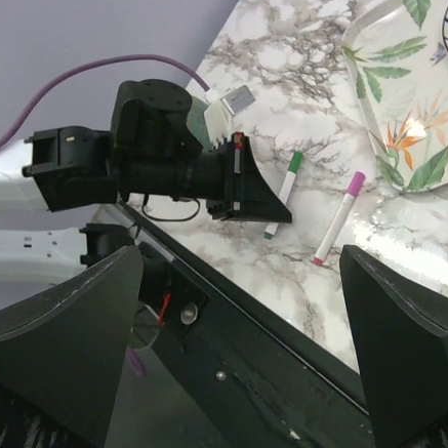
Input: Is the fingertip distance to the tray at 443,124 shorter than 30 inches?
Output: yes
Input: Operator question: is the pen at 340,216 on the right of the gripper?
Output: yes
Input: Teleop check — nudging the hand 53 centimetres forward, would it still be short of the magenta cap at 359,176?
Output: no
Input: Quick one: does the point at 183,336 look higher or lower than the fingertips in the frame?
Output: lower
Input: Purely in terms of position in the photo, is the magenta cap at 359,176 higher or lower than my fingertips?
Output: higher
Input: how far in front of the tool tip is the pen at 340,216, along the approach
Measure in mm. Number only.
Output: 217
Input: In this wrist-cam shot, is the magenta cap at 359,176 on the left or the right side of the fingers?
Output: right
